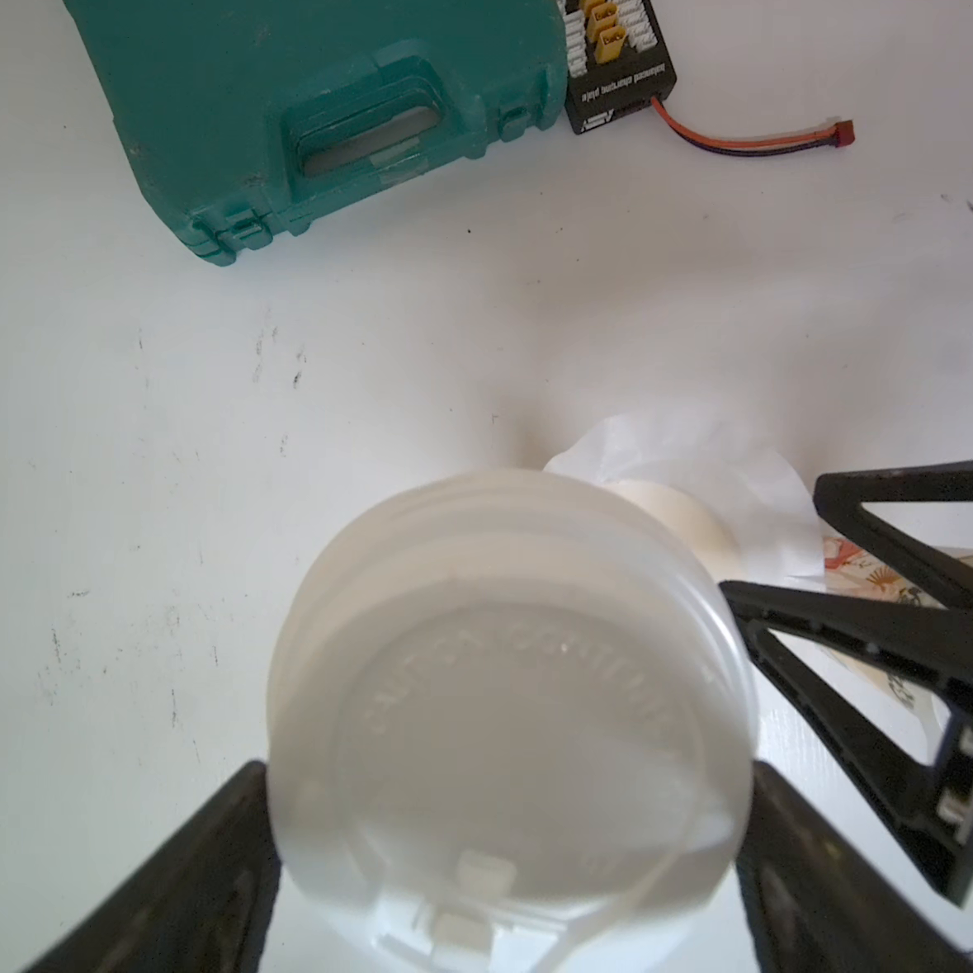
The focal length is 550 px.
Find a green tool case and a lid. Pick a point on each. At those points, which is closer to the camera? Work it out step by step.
Green tool case: at (287, 97), depth ≈ 29.3 cm
Lid: at (573, 851), depth ≈ 8.4 cm
Depths: 8.4 < 29.3
Closer to the camera: lid
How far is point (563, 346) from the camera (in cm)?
36.0
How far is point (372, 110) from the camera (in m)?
0.309
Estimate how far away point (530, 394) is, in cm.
36.0
